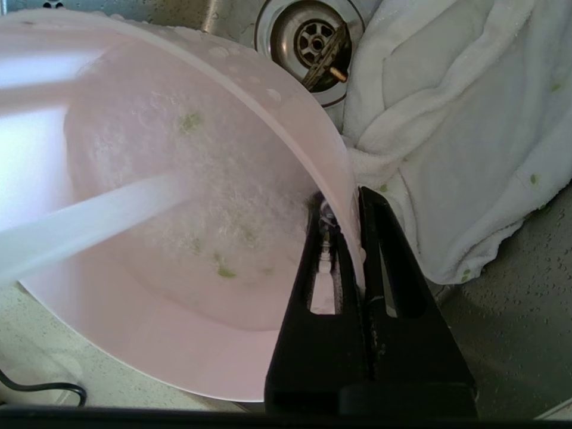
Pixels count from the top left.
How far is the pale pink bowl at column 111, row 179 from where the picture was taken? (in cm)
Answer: 17.9
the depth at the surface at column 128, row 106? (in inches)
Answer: 6.3
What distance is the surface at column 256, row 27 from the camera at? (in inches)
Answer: 14.2
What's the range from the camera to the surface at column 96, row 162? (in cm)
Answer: 17.6
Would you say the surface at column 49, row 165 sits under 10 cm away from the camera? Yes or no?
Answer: No.
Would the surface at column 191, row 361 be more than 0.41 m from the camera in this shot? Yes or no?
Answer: No.
